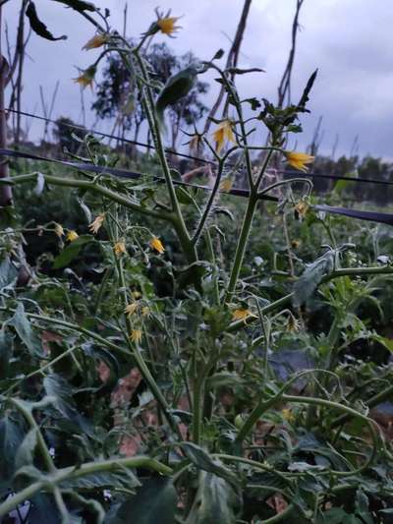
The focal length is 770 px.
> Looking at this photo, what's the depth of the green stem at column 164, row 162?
The green stem at column 164, row 162 sits about 46.3 cm away.
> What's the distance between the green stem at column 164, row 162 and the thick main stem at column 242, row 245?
The distance is about 8.0 cm.
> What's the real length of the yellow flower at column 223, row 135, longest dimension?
It comes to about 2.2 cm.
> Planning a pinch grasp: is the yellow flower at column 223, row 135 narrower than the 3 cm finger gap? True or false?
True
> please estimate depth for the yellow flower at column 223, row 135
I'd estimate 48.6 cm.
